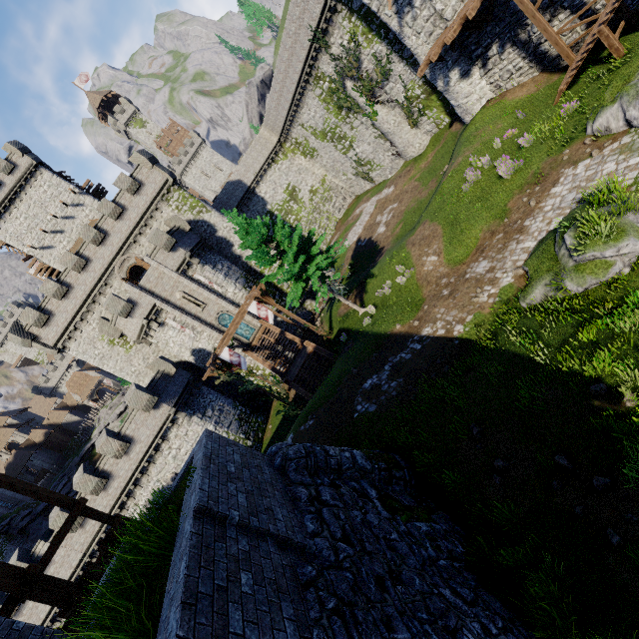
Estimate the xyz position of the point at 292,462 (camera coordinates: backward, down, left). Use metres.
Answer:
(-8.25, 3.70, 0.71)

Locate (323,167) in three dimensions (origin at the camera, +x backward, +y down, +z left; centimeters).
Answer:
(-4481, -2136, -63)

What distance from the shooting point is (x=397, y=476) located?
9453 millimetres

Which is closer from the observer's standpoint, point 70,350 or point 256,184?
point 70,350

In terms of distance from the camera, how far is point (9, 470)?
56500 mm

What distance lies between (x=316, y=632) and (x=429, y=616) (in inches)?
79.9

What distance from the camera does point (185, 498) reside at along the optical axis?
5844 millimetres

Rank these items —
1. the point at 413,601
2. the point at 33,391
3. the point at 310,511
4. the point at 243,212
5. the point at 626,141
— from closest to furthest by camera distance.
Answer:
the point at 413,601
the point at 310,511
the point at 626,141
the point at 243,212
the point at 33,391

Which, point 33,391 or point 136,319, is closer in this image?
point 136,319

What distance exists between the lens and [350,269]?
32.3m

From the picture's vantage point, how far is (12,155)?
3706cm

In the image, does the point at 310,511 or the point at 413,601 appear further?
the point at 310,511

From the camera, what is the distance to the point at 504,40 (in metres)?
18.7

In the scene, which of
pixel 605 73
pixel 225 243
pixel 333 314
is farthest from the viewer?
pixel 225 243

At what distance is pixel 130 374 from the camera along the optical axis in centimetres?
3206

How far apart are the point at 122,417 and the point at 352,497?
213 ft

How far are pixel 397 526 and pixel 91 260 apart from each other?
34.8 meters

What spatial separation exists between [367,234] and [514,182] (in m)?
17.9

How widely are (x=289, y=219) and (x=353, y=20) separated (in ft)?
75.6

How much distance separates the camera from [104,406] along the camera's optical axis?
59531 millimetres

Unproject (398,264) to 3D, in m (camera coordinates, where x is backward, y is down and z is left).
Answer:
(-21.30, -3.69, -5.29)

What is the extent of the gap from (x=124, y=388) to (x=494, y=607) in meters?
71.7

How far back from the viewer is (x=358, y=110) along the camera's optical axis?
106ft
